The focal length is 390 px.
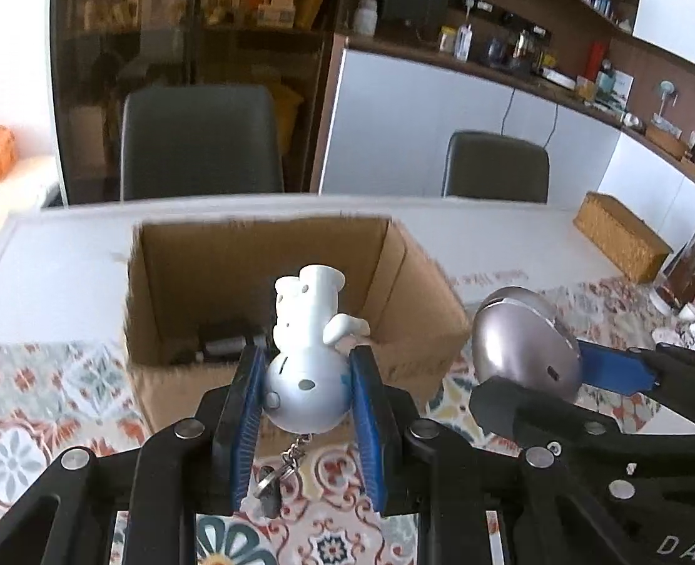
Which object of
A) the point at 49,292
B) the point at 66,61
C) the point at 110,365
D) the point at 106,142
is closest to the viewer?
the point at 110,365

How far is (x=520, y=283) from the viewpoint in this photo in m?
0.610

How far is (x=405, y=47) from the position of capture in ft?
3.356

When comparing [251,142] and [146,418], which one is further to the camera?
[251,142]

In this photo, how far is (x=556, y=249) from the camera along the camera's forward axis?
73.9cm

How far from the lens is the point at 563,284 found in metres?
0.640

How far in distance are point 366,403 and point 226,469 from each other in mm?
37

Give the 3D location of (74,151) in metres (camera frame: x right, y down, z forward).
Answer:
(-0.869, -0.414, 0.952)

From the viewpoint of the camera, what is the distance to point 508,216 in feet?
2.638

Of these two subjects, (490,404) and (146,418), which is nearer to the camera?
(490,404)

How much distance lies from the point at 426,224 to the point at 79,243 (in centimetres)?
58.2

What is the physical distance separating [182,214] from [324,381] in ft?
1.778

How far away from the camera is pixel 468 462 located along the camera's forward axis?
0.230 feet

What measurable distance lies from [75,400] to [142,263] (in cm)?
16.4

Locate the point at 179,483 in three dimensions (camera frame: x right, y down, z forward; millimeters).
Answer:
(-30, 38, 60)

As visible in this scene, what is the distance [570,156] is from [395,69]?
1002 mm

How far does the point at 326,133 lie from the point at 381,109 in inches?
7.24

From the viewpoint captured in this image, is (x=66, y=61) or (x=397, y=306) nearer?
(x=397, y=306)

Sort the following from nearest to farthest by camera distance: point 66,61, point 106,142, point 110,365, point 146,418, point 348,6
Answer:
point 146,418, point 110,365, point 66,61, point 106,142, point 348,6

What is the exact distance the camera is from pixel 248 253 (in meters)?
0.333

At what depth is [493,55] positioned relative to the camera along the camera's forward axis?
4.176 feet

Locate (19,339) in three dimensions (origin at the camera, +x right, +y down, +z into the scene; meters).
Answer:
(-0.369, 0.073, 0.316)

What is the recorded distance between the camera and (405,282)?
1.159 ft
